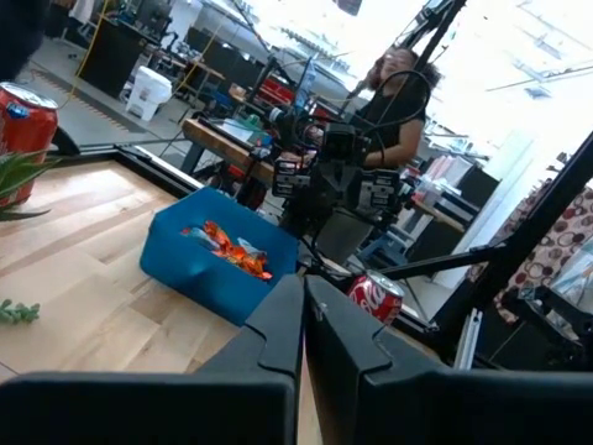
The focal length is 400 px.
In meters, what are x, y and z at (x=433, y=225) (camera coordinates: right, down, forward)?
(1.472, 0.035, 4.460)

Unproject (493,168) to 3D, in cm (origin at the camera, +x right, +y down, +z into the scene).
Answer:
(223.6, -61.3, 471.7)

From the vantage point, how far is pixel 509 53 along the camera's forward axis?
4510 millimetres

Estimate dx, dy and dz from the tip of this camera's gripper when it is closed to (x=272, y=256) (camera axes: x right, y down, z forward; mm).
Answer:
(-45, 38, 580)

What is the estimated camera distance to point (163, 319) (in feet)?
1.331

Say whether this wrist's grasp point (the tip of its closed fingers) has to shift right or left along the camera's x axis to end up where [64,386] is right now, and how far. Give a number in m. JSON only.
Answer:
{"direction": "left", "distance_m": 0.023}

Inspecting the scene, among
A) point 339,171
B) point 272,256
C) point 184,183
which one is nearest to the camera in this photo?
point 339,171

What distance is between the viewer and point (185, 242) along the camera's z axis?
0.449 meters

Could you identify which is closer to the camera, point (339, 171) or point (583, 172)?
point (339, 171)

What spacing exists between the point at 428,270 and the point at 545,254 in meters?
3.203

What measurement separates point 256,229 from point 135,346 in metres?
0.366

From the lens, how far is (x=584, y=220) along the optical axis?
322.6 cm

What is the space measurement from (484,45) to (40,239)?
512.0 cm

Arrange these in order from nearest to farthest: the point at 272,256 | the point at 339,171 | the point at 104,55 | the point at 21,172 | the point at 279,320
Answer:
the point at 279,320
the point at 21,172
the point at 339,171
the point at 272,256
the point at 104,55

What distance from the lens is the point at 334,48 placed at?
4.817 m

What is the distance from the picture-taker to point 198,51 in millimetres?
4929

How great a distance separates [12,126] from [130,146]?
0.440m

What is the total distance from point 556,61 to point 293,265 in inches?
198.90

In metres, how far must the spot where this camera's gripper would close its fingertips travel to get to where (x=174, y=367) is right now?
0.292

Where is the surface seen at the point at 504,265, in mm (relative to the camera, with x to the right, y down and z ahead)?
(375, 77, 747)

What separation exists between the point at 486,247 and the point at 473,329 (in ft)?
0.495

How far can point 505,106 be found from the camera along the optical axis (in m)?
4.662

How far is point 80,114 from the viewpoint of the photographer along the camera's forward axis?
13.124 ft

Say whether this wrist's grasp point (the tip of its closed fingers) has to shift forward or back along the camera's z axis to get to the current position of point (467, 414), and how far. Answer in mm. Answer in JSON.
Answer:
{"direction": "back", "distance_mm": 72}

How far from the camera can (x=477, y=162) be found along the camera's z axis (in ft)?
15.595

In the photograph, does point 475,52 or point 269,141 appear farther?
point 475,52

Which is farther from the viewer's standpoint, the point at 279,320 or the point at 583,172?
the point at 583,172
